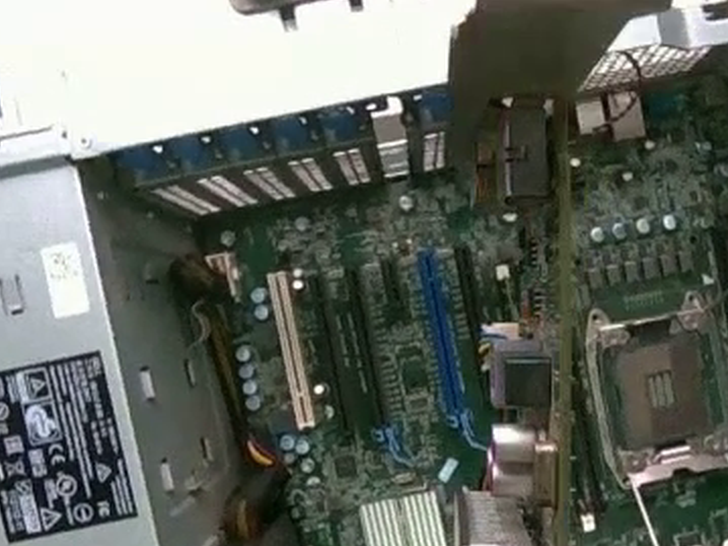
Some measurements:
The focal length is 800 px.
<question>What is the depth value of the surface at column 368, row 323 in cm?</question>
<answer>Depth: 45 centimeters.</answer>
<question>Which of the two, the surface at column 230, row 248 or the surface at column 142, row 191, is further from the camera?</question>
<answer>The surface at column 230, row 248 sits farther back.</answer>
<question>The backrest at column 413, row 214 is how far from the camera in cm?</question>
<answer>I don't see the backrest anywhere in the frame.</answer>
